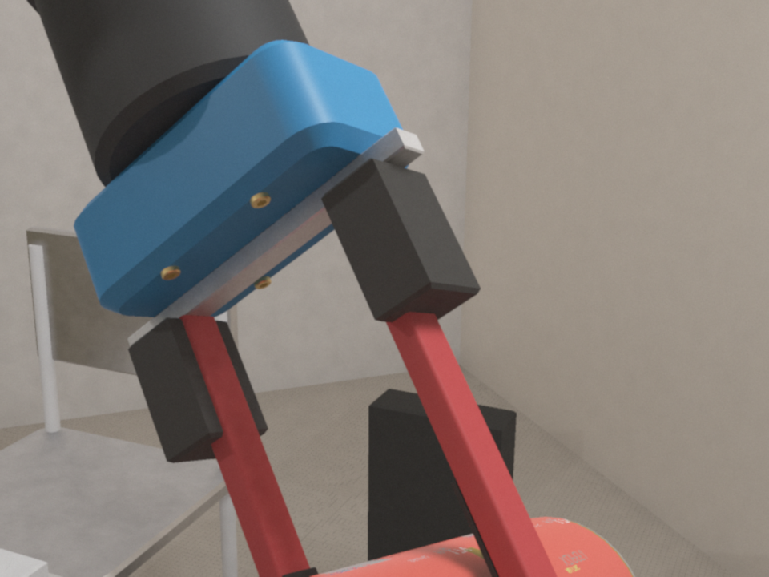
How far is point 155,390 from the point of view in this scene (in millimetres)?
273

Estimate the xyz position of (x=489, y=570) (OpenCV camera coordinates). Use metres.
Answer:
(0.022, 0.060, 0.220)

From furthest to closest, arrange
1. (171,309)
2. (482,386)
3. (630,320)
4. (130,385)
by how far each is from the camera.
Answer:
(482,386)
(130,385)
(630,320)
(171,309)

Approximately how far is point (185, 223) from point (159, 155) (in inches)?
0.80

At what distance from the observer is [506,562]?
218mm

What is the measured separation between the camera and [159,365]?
27.3cm

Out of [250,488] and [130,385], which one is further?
[130,385]

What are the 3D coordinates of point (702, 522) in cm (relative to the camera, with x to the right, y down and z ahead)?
(74.7, 55.0, 241.7)

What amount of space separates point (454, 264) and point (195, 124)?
2.88 inches

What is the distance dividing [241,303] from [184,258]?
2.984m

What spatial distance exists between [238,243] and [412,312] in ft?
0.181

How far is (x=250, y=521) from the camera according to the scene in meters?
0.258

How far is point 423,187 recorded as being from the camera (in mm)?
251

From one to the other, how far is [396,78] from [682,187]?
1142mm

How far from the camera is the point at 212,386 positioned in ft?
0.885

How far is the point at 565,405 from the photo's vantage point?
294.9 cm

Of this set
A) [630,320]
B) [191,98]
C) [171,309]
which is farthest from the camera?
[630,320]

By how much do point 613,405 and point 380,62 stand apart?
1264mm

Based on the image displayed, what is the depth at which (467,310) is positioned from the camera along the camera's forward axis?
11.431 ft

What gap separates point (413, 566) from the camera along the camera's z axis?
8.56 inches

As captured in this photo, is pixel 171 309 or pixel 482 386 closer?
pixel 171 309

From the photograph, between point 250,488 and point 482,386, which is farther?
point 482,386

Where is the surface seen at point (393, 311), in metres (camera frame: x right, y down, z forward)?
(0.002, 0.005, 0.233)
